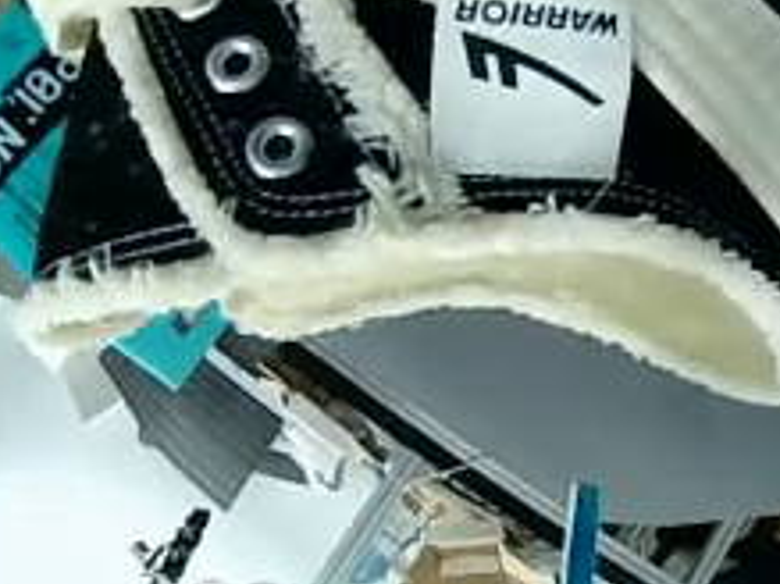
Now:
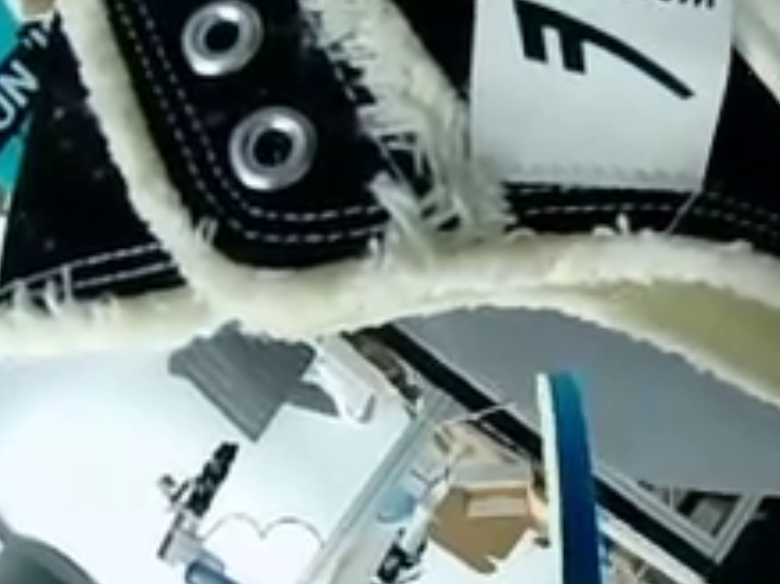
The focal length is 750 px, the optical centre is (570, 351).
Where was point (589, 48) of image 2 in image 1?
[520, 69]
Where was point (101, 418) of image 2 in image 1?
[72, 487]
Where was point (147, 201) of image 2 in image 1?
[180, 184]
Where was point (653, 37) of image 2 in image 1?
[570, 59]
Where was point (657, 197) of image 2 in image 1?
[578, 184]
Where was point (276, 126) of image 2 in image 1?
[280, 131]
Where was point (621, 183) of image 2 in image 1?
[549, 174]
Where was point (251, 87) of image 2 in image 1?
[261, 102]
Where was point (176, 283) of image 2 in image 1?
[202, 251]
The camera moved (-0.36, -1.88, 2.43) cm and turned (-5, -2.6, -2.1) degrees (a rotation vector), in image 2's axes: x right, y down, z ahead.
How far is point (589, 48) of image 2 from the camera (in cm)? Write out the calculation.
In image 1: (520, 69)
Lens distortion: too large to triangulate
Depth by eye ≈ 9.2 cm
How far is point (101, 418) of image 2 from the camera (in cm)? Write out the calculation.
In image 1: (72, 487)
Lens distortion: too large to triangulate
Depth by eye ≈ 292.6 cm
